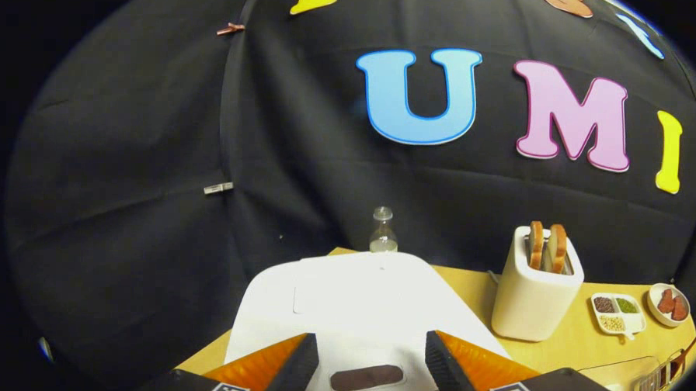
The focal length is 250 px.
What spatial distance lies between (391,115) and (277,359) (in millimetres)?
620

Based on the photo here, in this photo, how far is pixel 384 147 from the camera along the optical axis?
2.077ft

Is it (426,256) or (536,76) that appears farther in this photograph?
(426,256)

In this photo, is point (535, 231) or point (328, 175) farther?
point (328, 175)

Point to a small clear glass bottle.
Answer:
[383, 230]

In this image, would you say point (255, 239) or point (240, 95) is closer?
point (240, 95)

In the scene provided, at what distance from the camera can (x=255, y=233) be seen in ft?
2.87

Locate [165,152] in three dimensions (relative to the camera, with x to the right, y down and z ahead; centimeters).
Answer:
(-58.3, -17.5, 63.2)

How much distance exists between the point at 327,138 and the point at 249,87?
0.39 m

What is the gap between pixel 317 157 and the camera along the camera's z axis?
707 millimetres

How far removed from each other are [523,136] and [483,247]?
0.35 m

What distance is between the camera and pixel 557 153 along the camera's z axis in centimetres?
44.0

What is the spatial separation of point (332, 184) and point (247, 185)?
0.34 m

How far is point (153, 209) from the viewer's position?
2.008ft

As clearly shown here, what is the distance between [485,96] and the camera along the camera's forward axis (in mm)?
496

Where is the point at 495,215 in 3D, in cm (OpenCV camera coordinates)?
(36.9, 4.8, 54.2)

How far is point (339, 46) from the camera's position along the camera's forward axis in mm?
610

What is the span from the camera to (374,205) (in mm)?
677

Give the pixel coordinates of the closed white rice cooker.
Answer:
(351, 312)
